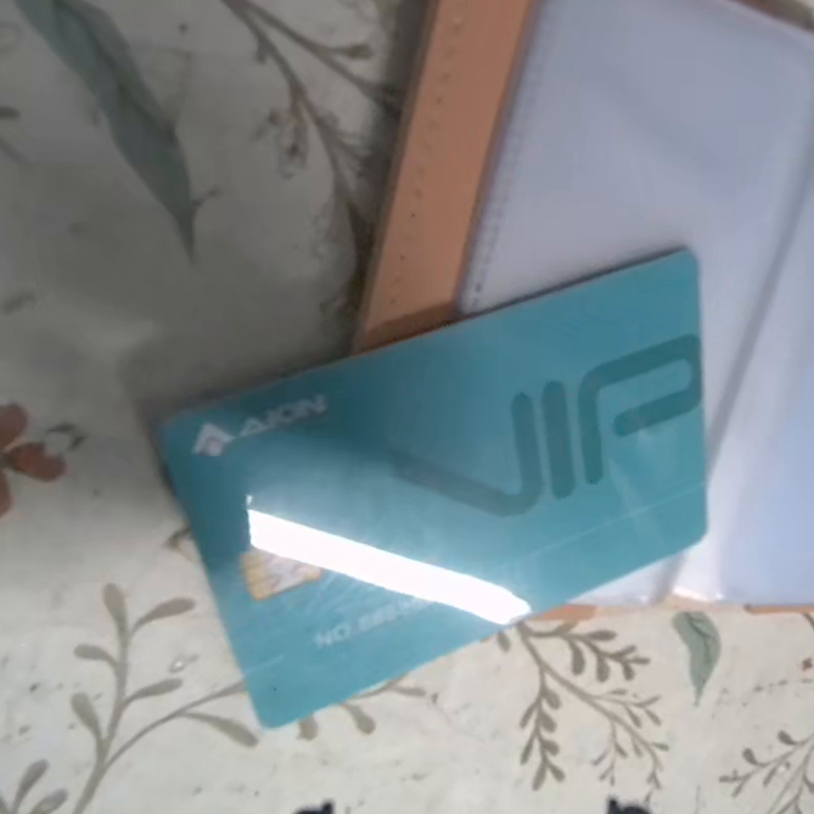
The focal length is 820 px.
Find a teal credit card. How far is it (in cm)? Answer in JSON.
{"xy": [419, 492], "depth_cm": 12.7}
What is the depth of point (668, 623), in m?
0.174
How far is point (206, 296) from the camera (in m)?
0.113
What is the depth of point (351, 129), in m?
0.114
